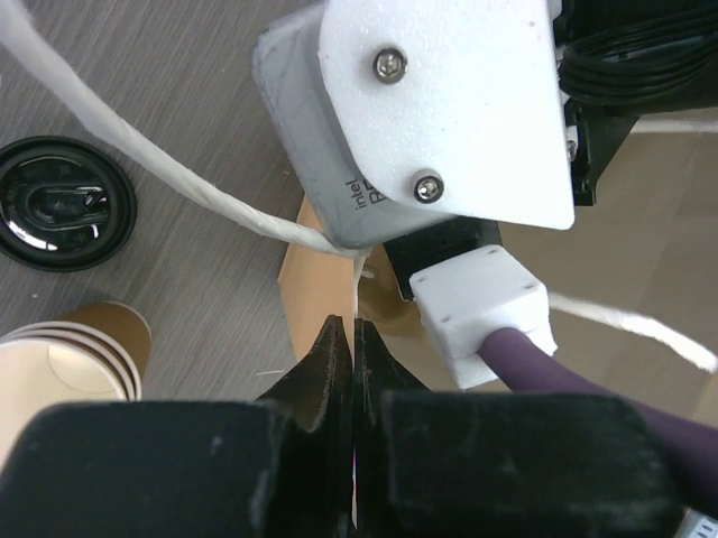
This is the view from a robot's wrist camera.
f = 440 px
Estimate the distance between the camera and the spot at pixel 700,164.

Its depth is about 42.6 centimetres.

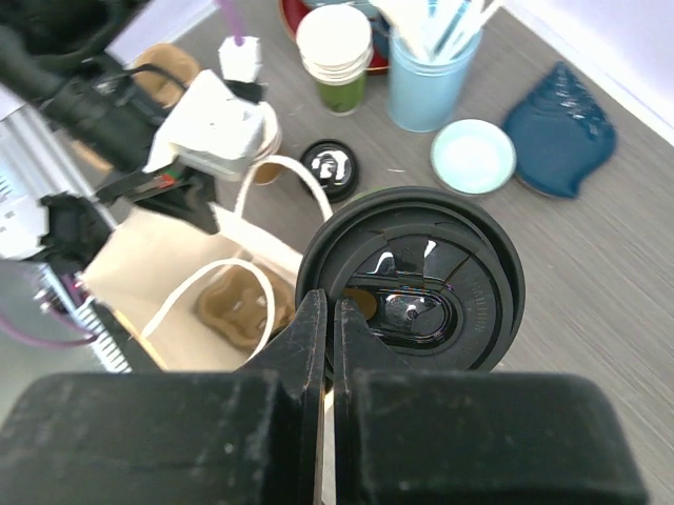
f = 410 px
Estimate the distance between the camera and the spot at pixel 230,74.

Its depth is about 23.3 centimetres.

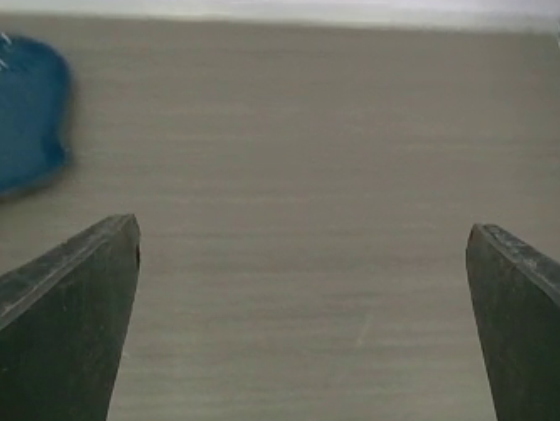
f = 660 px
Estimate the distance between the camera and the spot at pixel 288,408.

Its depth is about 48.2 centimetres.

